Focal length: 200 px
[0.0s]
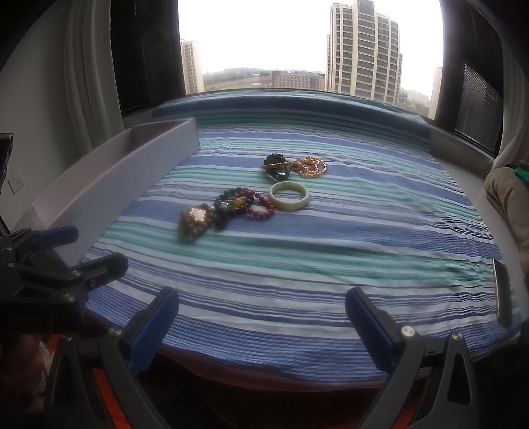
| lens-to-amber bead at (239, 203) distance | 34.0 cm |
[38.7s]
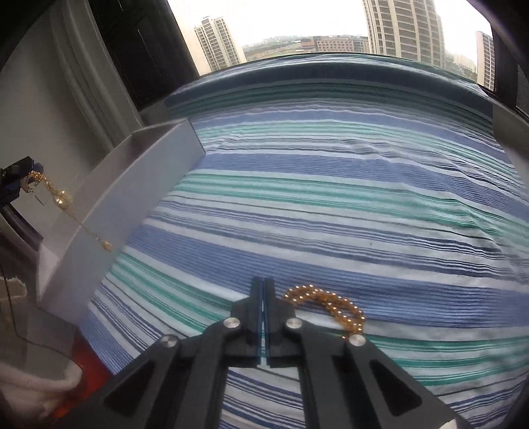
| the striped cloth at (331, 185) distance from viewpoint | 28.6 cm |
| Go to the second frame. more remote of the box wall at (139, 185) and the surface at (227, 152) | The surface at (227, 152) |
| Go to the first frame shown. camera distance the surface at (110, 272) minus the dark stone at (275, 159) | -32.3 cm |
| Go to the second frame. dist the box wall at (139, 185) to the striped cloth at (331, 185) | 33.8 cm |
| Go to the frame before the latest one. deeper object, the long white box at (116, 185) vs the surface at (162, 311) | The long white box at (116, 185) |
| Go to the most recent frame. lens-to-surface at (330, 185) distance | 28.7 cm |
